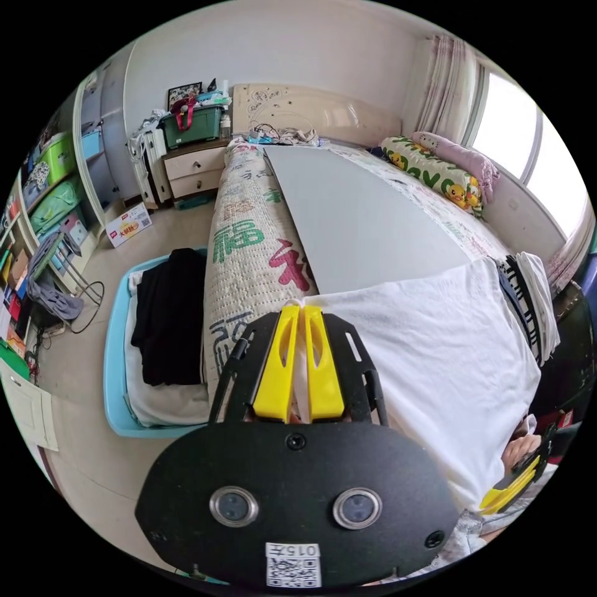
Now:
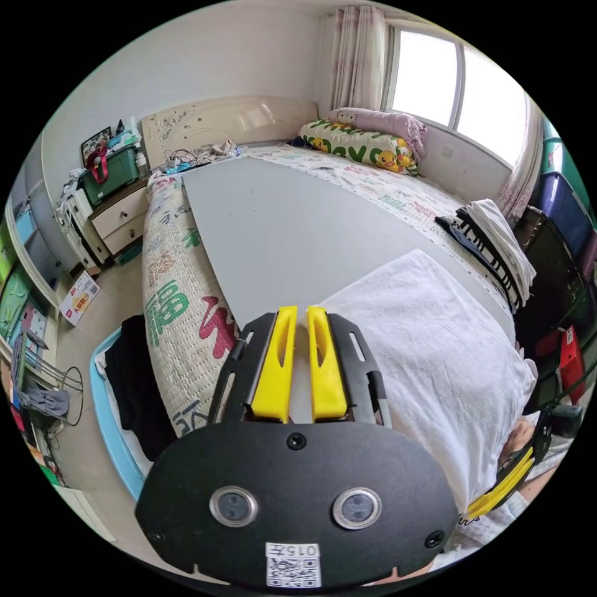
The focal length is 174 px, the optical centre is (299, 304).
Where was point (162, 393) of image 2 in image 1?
[208, 302]
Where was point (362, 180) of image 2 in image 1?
[430, 203]
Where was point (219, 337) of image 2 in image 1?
[287, 270]
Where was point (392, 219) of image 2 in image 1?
[450, 242]
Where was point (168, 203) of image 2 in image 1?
[250, 164]
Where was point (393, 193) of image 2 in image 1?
[455, 223]
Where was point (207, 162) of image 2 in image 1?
[289, 143]
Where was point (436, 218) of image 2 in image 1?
[488, 257]
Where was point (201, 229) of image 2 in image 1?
[285, 191]
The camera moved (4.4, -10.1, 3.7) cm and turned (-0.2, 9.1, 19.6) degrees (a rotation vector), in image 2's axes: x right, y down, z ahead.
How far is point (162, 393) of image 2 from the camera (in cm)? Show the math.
Match in image 1: (208, 302)
Lens distortion: too large to triangulate
Depth by eye ~ 22.9 cm
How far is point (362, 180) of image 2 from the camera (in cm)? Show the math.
Match in image 1: (430, 203)
Lens distortion: too large to triangulate
Depth by eye ~ 83.5 cm
